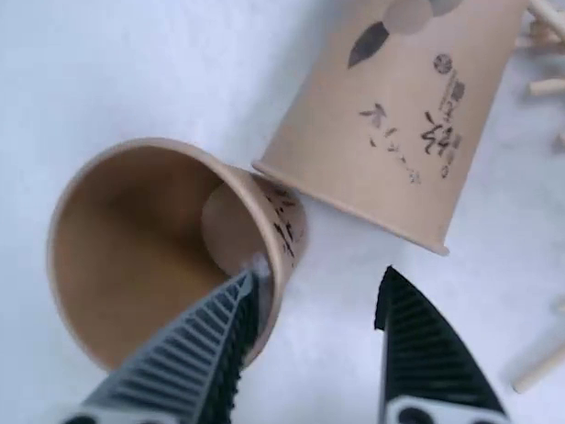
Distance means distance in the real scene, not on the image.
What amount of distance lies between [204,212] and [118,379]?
0.365 feet

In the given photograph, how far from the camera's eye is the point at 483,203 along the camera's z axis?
0.539 feet

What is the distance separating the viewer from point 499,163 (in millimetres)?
160

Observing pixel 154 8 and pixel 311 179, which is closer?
pixel 311 179

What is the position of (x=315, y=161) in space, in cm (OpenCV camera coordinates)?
(0.9, -1.4, 11.8)

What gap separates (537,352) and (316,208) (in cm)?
10.4

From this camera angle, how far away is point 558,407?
6.74 inches

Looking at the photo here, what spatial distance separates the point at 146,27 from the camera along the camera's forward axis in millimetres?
183

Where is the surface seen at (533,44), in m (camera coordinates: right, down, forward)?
(0.087, -0.058, 0.146)

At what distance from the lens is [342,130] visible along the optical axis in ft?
0.383

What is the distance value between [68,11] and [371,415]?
23.1cm

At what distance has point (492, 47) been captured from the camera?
11.7 centimetres

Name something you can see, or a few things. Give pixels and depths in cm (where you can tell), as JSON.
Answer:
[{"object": "upright cup", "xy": [135, 236]}, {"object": "toppled cup", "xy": [402, 109], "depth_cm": 11.5}]

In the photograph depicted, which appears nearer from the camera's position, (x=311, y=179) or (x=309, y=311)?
(x=311, y=179)

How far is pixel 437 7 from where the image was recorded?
11.2 cm

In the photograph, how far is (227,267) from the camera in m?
0.195

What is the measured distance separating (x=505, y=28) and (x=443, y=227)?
59 mm
